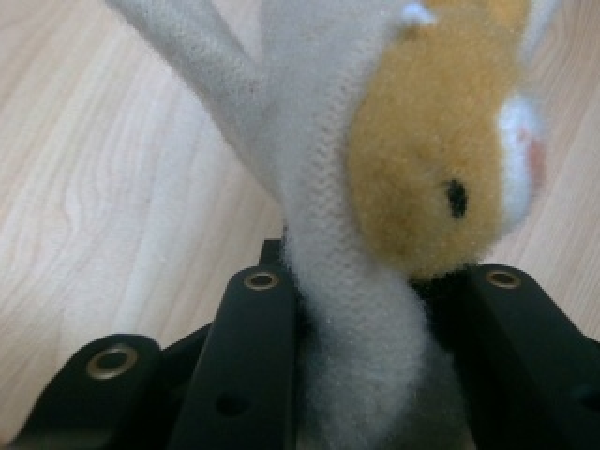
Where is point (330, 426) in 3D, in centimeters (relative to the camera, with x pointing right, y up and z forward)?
(0.6, -3.7, 7.4)

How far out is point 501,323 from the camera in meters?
0.06

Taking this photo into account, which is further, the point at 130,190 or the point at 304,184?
the point at 130,190

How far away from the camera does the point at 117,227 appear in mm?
192

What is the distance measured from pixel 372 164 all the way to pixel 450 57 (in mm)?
21

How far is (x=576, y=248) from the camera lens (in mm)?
188

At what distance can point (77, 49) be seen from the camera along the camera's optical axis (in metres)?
0.20

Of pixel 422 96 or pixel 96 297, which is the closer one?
pixel 422 96

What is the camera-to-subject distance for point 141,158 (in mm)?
196

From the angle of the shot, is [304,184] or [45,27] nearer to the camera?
[304,184]

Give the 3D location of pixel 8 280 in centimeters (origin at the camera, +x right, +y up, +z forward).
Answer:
(-12.9, -2.5, 19.0)

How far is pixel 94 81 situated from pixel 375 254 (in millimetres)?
186

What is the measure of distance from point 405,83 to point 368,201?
0.02 metres

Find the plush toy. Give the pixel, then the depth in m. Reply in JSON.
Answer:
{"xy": [420, 160], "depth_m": 0.064}

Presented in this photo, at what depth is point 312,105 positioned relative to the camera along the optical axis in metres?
0.07

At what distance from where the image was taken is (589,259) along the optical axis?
18.7 cm

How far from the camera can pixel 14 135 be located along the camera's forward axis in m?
0.20
